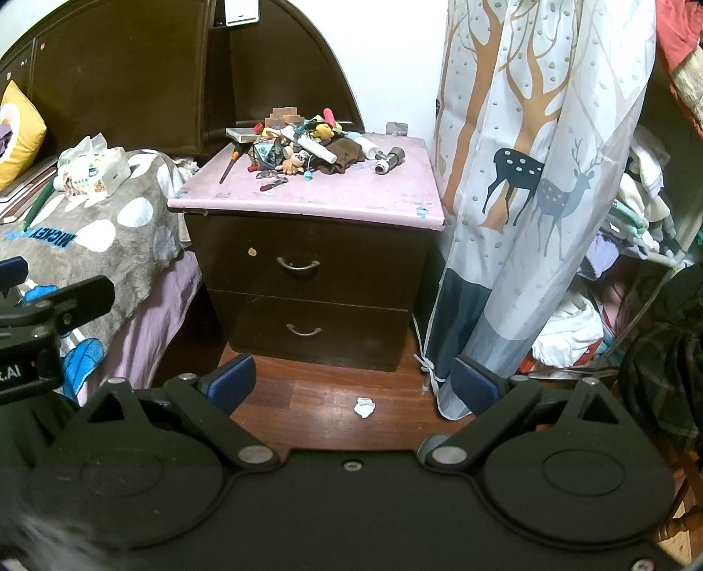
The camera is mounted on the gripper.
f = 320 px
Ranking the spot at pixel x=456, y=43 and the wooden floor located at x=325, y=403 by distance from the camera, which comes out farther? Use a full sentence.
Of the pair the spot at pixel x=456, y=43 and the wooden floor located at x=325, y=403, the one farther out is the wooden floor located at x=325, y=403.

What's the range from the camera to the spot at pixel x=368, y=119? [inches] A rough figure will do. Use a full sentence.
From where the picture was taken, the spot at pixel x=368, y=119 is about 30 in away.

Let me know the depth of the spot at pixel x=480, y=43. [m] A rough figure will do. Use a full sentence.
In camera coordinates, the spot at pixel x=480, y=43 has a depth of 0.34 m.

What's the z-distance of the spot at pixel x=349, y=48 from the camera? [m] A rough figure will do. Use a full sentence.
The estimated depth of the spot at pixel x=349, y=48 from the camera is 0.63 m.

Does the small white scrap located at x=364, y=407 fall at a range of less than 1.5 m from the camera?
Yes.

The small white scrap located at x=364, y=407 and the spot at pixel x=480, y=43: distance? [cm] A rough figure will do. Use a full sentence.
The vector from the small white scrap located at x=364, y=407 to the spot at pixel x=480, y=43 has a length of 78 cm.

